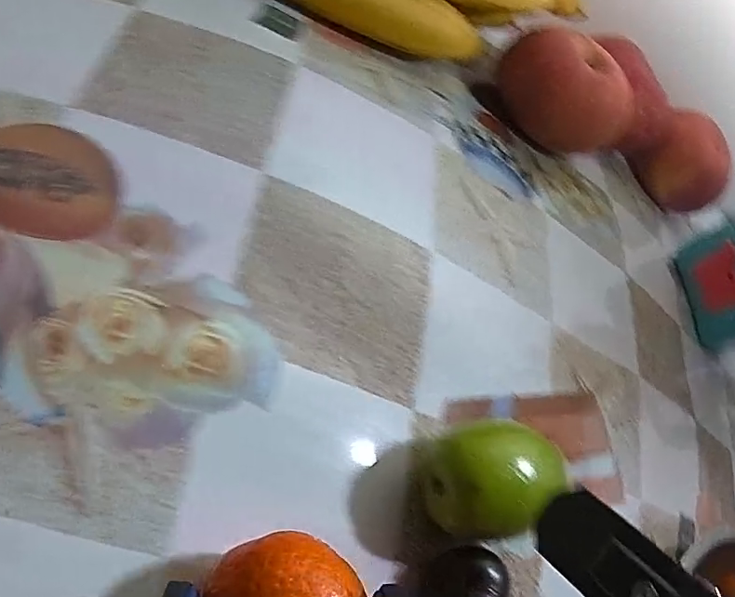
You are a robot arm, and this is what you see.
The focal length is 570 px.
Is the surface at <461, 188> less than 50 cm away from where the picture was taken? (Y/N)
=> Y.
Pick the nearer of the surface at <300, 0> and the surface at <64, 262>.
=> The surface at <64, 262> is closer.
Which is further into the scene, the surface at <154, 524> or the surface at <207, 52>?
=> The surface at <207, 52>, it's more distant.
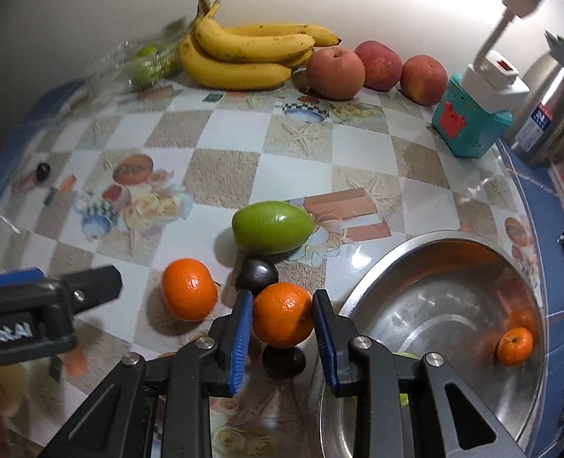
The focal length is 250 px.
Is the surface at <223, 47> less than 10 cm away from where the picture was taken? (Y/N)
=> N.
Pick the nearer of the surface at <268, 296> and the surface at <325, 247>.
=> The surface at <268, 296> is closer.
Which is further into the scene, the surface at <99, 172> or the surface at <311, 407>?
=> The surface at <99, 172>, it's more distant.
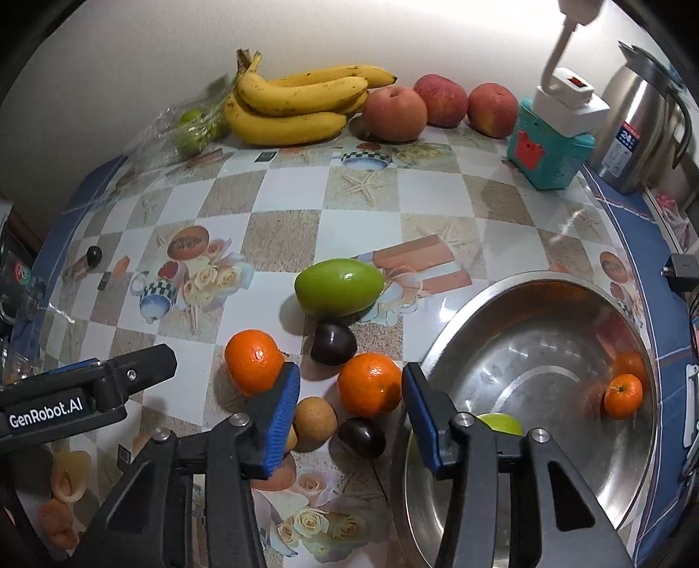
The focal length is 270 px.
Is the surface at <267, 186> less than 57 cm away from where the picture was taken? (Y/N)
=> Y.
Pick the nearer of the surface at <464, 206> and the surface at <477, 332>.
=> The surface at <477, 332> is closer.
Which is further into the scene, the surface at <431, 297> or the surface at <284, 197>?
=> The surface at <284, 197>, it's more distant.
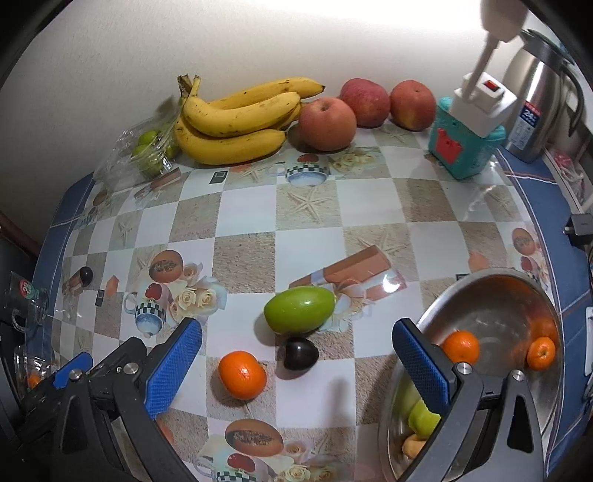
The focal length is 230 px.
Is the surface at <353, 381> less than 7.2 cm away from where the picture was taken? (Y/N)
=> N.
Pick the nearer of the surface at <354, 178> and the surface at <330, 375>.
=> The surface at <330, 375> is closer.
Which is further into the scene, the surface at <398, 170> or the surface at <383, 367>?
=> The surface at <398, 170>, it's more distant.
